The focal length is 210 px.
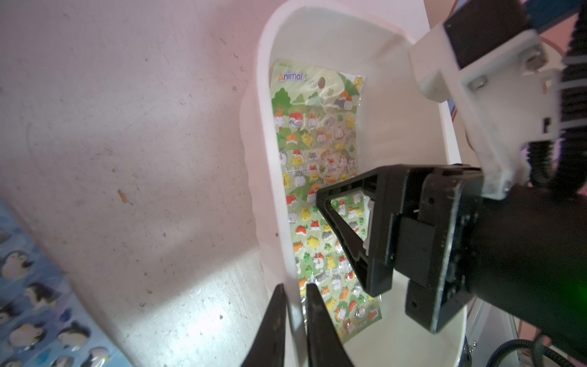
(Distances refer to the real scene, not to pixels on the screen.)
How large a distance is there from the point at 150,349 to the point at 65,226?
73 mm

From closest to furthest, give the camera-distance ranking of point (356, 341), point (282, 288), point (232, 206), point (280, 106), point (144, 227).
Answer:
point (282, 288) < point (144, 227) < point (232, 206) < point (280, 106) < point (356, 341)

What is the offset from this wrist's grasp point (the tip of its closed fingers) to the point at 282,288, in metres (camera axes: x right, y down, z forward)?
(-0.005, -0.007, -0.008)

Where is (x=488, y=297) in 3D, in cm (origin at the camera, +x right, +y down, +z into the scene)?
(8.1, 4.5, 8.5)

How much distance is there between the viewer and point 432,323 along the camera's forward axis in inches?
3.50

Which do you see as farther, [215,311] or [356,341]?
[356,341]

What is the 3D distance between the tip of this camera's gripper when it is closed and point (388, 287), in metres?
0.06

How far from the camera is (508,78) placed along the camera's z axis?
0.274ft

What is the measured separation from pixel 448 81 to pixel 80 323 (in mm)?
203

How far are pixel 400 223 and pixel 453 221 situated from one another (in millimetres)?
22

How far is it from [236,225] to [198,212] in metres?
0.03

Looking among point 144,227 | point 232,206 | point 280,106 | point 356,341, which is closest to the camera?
point 144,227

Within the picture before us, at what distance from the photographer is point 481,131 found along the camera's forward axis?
85 millimetres

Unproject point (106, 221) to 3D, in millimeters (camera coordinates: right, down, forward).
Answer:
(-95, 20, 104)

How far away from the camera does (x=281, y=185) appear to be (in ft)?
0.27

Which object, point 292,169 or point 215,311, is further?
point 292,169

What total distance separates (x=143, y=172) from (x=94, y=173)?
20 millimetres

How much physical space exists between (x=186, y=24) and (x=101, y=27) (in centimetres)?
4.3

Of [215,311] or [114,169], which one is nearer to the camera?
[114,169]

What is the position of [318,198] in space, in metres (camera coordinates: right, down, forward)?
(0.019, 0.013, 0.164)

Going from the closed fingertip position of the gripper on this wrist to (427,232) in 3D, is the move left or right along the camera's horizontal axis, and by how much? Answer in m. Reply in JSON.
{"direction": "right", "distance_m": 0.058}

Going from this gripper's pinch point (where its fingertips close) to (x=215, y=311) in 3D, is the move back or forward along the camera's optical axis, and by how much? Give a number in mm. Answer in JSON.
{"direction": "forward", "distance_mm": 34}

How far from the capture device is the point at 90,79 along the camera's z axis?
10.4cm

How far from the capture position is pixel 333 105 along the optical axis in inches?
7.34

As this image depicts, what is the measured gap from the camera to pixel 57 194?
9.5 cm

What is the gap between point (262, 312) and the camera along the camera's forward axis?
144mm

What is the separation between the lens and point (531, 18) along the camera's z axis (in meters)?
0.07
